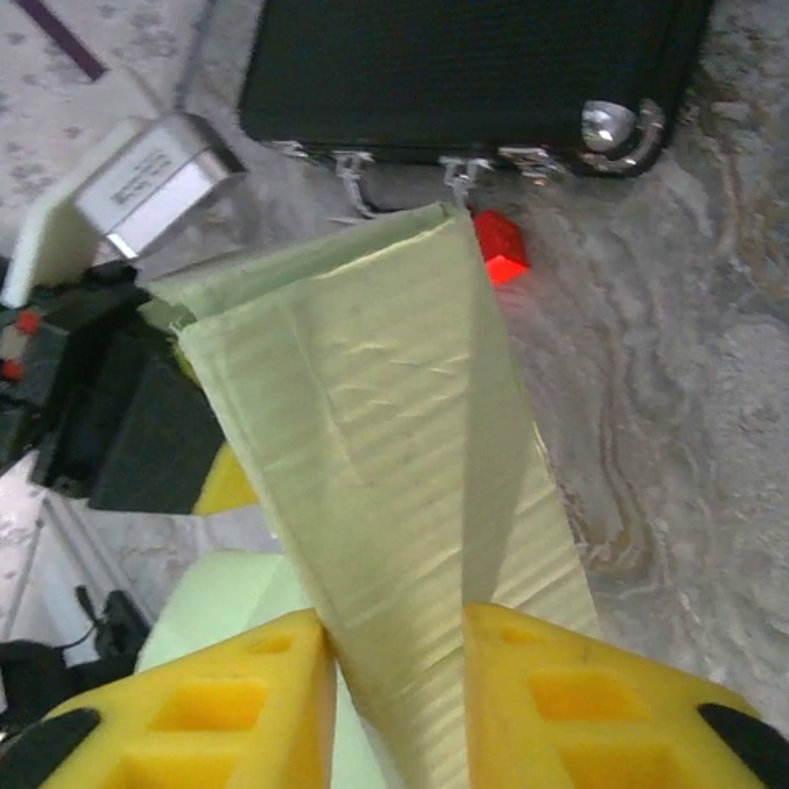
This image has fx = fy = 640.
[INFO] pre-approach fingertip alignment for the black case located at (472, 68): 4 cm right, 8 cm up.
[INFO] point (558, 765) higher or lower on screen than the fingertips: Lower.
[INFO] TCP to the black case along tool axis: 28 cm.
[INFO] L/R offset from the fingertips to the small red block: 6 cm right.
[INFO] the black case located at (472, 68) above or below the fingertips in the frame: Above.
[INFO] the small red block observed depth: 34 cm.
